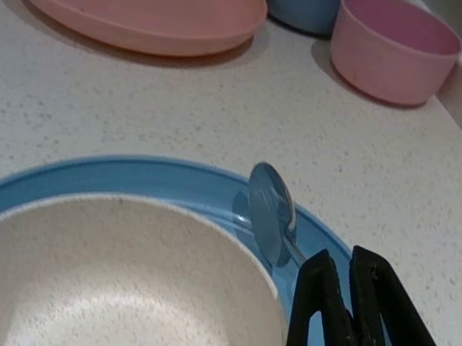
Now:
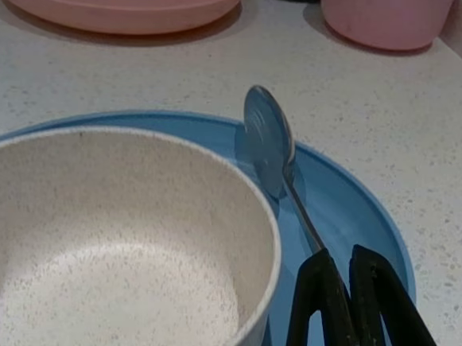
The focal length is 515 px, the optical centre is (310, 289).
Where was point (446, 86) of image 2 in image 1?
[437, 146]
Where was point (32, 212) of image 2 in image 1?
[59, 251]
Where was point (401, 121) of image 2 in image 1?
[395, 179]
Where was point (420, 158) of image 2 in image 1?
[408, 220]
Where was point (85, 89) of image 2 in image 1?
[100, 107]
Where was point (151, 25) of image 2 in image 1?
[169, 48]
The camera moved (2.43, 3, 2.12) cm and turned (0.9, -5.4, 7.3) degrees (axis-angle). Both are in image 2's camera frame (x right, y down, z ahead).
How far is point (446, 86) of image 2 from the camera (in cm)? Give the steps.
Same point in image 1: (437, 146)
Lens distortion: small
With the camera's turn undone = (437, 146) rotated by (-0.9, 5.4, -7.3) degrees = (470, 133)
Disparity in y = 133 - 86 = 47 px
Pixels from centre = 133 - 289 = -156 px
Depth = (focal length * move down - pixels from centre * move ahead) / disparity = (515 * 3 - (-156) * 2.12) / 47 = (1545 - (-330.72)) / 47 = 1875.72 / 47 = 39.9 cm
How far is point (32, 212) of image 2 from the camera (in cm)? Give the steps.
Same point in image 1: (59, 251)
Lens distortion: small
With the camera's turn undone = (59, 251) rotated by (-0.9, 5.4, -7.3) degrees = (114, 288)
Disparity in x = 114 - 32 = 82 px
Pixels from centre = 114 - 310 = -196 px
Depth = (focal length * move right - pixels from centre * move ahead) / disparity = (515 * 2.43 - (-196) * 2.12) / 82 = (1251.45 - (-415.52)) / 82 = 1666.97 / 82 = 20.3 cm
